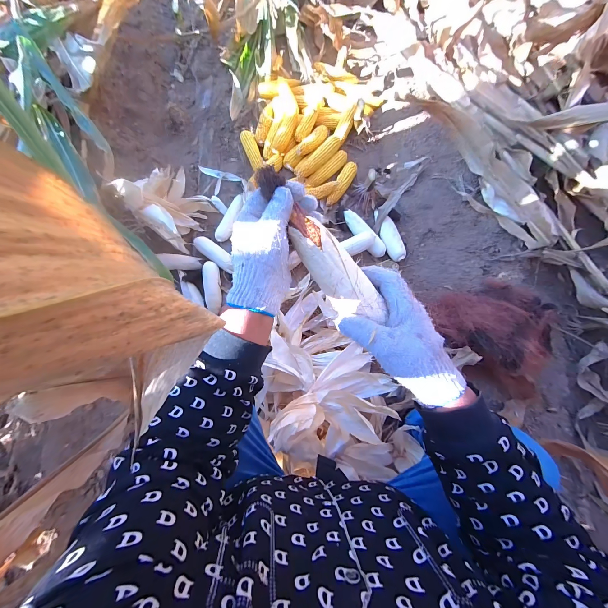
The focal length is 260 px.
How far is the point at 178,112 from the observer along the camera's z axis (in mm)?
1012

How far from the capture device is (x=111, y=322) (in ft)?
0.356

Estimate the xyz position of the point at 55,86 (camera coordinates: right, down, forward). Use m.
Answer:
(-0.702, -0.614, 0.749)

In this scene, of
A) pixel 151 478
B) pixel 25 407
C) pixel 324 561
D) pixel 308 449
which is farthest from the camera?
pixel 308 449

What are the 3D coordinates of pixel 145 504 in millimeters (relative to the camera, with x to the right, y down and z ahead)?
(-129, 163, 216)

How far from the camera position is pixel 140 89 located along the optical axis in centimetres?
107.6

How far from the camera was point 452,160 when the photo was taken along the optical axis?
0.940 metres

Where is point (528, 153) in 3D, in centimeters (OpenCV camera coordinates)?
(70.4, -47.1, 83.0)

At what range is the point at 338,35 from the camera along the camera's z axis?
1.064 meters

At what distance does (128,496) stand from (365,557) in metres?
0.208

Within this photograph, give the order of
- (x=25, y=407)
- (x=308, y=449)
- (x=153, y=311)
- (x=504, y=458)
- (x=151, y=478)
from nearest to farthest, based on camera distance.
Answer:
1. (x=153, y=311)
2. (x=151, y=478)
3. (x=504, y=458)
4. (x=25, y=407)
5. (x=308, y=449)

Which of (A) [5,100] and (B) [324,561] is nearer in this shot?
(B) [324,561]

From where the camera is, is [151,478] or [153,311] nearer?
[153,311]

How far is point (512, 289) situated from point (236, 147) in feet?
3.537

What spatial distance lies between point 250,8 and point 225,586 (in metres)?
1.658

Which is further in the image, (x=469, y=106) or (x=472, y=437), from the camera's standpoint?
(x=469, y=106)

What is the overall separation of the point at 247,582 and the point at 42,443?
863mm

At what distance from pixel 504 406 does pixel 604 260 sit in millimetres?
587

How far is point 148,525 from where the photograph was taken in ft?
0.650

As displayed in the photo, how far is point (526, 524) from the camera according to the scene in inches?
9.92

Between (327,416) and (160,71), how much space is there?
1.501 m

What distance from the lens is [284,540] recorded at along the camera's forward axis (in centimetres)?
23.6

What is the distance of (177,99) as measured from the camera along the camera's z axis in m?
1.113
